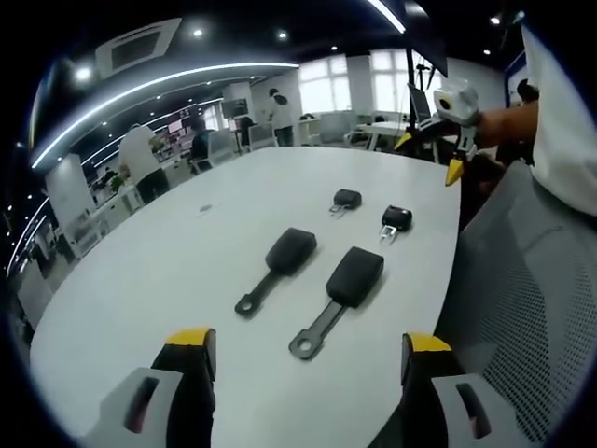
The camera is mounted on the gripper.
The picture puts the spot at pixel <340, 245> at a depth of 32.2 cm.
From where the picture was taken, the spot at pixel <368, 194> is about 45.1 cm away.
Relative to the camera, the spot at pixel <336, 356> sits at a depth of 18.1 cm.
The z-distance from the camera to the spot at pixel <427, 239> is 30.2 cm.
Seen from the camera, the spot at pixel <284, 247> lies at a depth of 29.2 cm.
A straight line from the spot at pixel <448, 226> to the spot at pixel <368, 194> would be 20.3 cm long.
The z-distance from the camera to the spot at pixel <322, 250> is 31.6 cm.
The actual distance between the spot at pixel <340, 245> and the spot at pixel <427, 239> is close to 15.9 cm.
